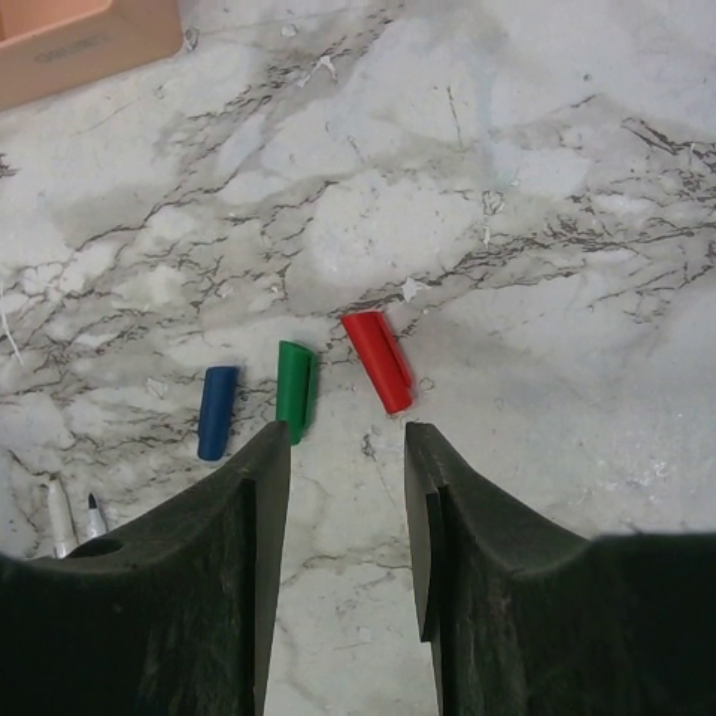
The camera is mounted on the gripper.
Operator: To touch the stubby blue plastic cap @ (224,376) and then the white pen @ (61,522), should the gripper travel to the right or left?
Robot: Left
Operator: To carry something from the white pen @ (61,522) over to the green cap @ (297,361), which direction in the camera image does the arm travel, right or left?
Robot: Right
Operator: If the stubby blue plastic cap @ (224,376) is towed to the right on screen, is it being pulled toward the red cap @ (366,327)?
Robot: Yes
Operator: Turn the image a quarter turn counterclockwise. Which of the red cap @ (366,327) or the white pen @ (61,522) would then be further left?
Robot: The red cap
